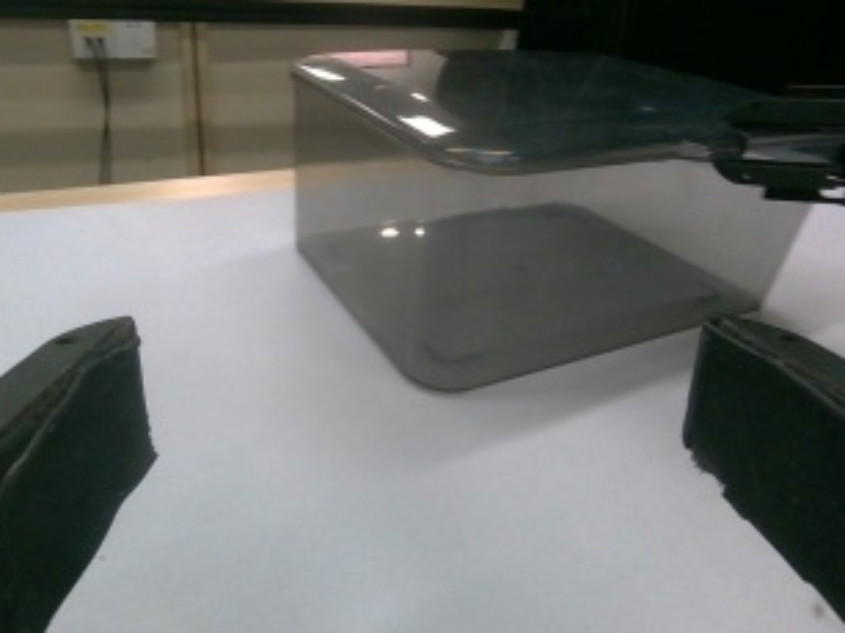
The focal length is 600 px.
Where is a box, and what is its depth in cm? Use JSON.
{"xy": [527, 229], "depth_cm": 21.5}
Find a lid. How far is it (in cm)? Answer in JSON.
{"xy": [499, 111], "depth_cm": 22.8}
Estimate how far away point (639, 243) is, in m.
0.245
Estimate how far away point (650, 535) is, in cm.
19.2
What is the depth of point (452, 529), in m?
0.188
